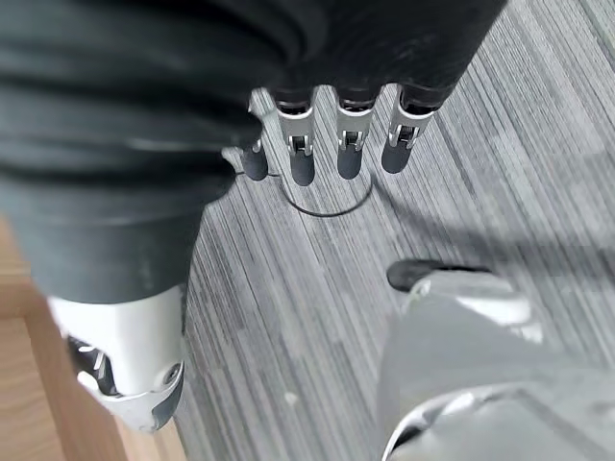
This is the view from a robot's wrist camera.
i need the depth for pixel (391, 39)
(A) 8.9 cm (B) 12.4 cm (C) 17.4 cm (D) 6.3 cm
D
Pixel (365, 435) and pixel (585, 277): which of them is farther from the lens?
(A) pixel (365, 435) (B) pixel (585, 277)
A
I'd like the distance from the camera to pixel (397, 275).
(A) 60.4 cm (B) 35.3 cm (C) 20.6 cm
A
